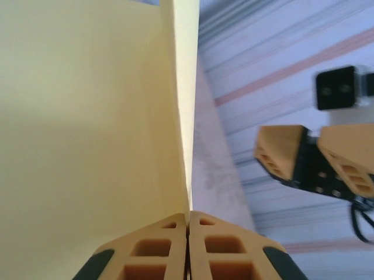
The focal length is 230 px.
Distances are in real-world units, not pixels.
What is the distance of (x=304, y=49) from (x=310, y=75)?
79mm

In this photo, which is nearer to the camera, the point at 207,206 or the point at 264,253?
the point at 264,253

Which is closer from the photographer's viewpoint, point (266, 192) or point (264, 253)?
point (264, 253)

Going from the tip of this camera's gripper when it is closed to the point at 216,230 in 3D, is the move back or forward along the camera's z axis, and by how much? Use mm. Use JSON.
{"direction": "back", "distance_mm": 20}

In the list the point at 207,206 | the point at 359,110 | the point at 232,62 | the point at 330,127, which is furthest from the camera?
the point at 232,62

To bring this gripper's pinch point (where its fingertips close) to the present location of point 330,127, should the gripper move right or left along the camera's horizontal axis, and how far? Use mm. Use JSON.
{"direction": "right", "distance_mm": 97}

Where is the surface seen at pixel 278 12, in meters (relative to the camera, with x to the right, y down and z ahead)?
(0.280, -0.376, 0.673)

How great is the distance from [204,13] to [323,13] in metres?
0.365

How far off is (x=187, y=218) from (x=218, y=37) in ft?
2.575

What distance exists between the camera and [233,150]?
0.761 meters

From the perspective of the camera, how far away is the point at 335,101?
22.8cm

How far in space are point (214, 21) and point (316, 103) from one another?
63.6cm

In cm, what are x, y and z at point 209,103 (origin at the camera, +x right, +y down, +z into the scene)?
(7.9, -10.7, 71.0)

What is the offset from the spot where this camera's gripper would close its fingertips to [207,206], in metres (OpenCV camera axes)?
(0.051, 0.118, 0.413)

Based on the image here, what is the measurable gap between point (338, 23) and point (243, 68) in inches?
10.65

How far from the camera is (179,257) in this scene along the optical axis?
60mm

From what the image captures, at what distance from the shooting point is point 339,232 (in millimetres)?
642

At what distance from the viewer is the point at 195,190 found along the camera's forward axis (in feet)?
1.598

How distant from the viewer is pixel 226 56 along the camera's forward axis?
0.756 metres

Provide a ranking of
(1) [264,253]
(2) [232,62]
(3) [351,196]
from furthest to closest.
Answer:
(2) [232,62] > (3) [351,196] > (1) [264,253]

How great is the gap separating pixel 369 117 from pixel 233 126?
21.49 inches

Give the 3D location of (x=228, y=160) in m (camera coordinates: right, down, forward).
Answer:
(0.135, 0.066, 0.696)

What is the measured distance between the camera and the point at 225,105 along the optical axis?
0.765m

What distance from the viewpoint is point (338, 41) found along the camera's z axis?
60.6 centimetres

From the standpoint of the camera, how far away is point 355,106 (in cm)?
21.6

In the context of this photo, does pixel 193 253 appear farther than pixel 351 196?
No

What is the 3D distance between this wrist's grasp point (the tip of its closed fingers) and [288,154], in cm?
16.5
